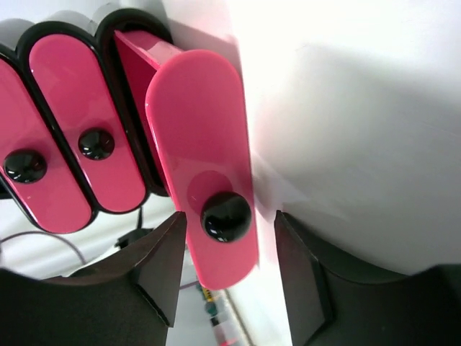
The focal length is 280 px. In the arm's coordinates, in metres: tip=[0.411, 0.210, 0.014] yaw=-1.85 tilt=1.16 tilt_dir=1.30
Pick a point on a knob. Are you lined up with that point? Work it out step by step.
Knob: at (225, 215)
Where the gripper would land if it went straight down: (230, 217)
Error right in the image ≈ -0.002 m
Error up in the image ≈ 0.000 m
Image right, in the arm's axes = (cos(yaw), sin(yaw)) = (cos(-1.85), sin(-1.85)) = (-0.276, -0.961)
Image up, in the arm's axes = (-sin(yaw), cos(yaw)) = (0.961, -0.276)
Move = error right × image right + error up × image up = -0.002 × (-0.276, -0.961) + 0.000 × (0.961, -0.276) = (0.001, 0.002) m
Goal = tip + move = (0.411, 0.210) + (0.001, 0.002) = (0.412, 0.212) m
Length of the move = √(0.001² + 0.002²) = 0.002 m
Lined up (within 0.02 m)? 0.002 < 0.02, so yes
